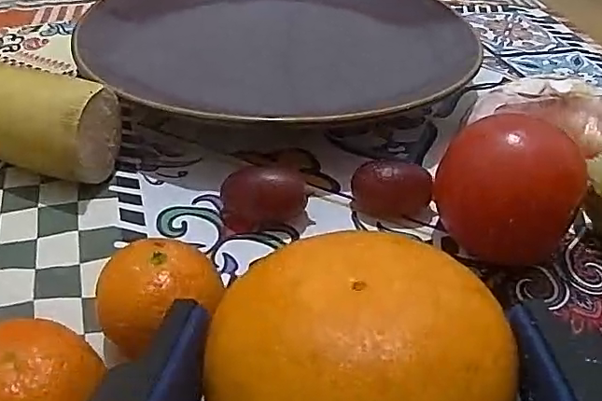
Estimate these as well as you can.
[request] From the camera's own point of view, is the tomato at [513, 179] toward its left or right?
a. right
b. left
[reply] a
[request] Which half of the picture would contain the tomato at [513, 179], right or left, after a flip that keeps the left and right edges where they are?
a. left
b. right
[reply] b
